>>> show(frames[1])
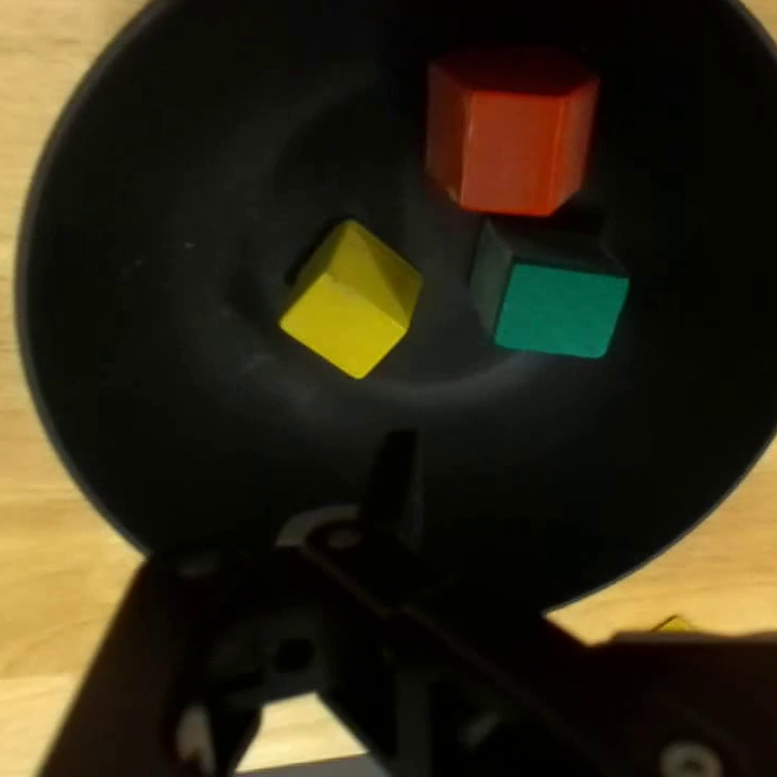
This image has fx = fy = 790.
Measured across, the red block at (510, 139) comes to 3.8 centimeters.
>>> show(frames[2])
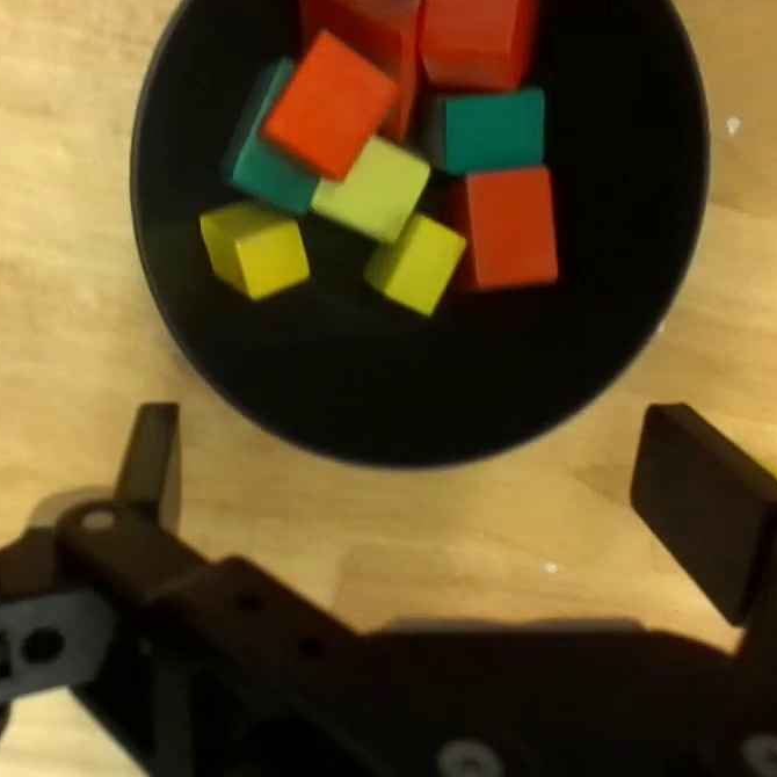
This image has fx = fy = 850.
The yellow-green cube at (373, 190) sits 27.4 centimeters from the camera.
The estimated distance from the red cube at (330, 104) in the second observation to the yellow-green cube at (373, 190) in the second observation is 3.6 centimeters.
